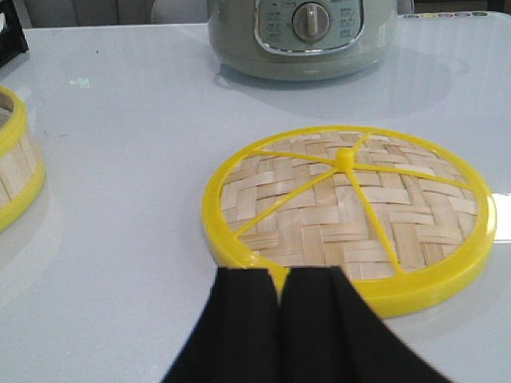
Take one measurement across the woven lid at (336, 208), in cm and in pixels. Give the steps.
Physical span ≈ 21.5 cm
Edge pixels: (215, 174), (487, 251)
Span in pixels = √((487 − 215)² + (251 − 174)²) = 283 px
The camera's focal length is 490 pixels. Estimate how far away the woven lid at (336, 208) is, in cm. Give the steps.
Depth = focal length × physical span ÷ span in pixels = 490 × 21.5 ÷ 283 = 37.2 cm
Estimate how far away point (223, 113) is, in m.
0.558
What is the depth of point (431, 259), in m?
0.316
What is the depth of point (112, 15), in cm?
149.6
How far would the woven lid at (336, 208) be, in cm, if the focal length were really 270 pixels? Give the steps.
Depth = focal length × physical span ÷ span in pixels = 270 × 21.5 ÷ 283 = 20.5 cm
